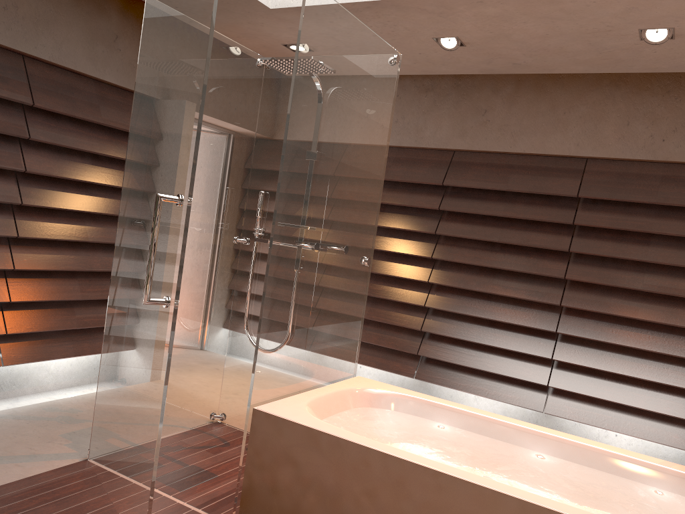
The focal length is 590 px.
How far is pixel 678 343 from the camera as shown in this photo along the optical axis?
3.77 meters

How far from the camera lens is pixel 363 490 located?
2115 millimetres

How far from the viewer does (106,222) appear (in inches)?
158

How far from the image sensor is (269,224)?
136 inches

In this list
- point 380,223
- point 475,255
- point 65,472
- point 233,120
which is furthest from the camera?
point 380,223

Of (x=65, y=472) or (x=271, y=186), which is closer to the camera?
(x=65, y=472)

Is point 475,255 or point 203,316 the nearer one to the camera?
point 203,316

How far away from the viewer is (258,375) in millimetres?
2396

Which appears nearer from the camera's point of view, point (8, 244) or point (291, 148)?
point (291, 148)

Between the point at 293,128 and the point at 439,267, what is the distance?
251 centimetres

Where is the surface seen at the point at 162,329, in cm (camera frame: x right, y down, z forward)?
(-65, 26, 216)

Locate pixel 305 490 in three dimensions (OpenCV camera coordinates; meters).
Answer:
(-0.14, 0.88, 2.24)

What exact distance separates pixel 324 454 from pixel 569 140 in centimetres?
301

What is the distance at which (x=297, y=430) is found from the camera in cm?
226

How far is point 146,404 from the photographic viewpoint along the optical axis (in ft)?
7.27

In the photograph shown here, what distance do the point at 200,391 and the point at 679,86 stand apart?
358 cm

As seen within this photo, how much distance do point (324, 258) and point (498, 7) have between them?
160cm

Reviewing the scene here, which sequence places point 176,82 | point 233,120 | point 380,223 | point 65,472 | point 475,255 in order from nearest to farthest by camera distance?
point 176,82 < point 65,472 < point 233,120 < point 475,255 < point 380,223

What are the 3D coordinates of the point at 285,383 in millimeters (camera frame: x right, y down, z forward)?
(-246, 548, 2579)

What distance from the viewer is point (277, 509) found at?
7.53 feet

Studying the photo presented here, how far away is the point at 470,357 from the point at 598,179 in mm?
1551

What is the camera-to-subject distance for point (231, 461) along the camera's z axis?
304 cm

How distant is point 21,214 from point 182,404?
147 cm
